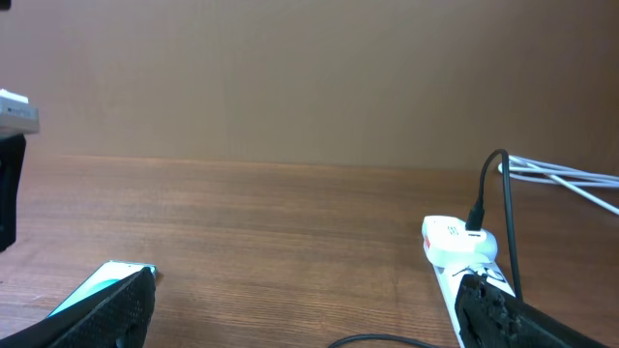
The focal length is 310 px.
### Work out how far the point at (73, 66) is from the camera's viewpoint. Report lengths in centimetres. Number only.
60.8

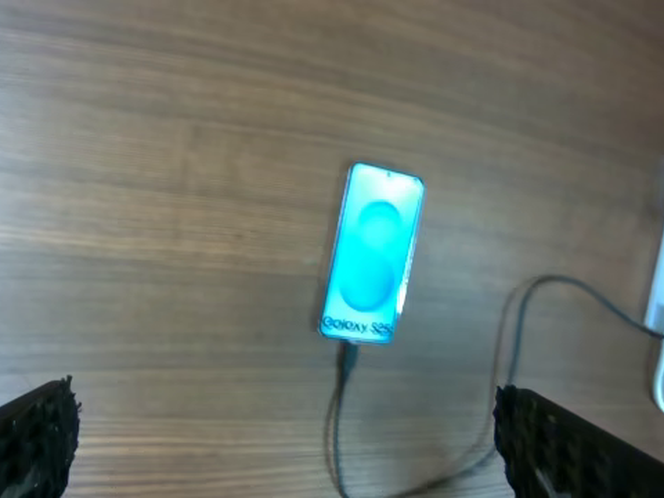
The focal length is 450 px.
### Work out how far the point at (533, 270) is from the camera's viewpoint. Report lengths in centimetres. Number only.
46.6

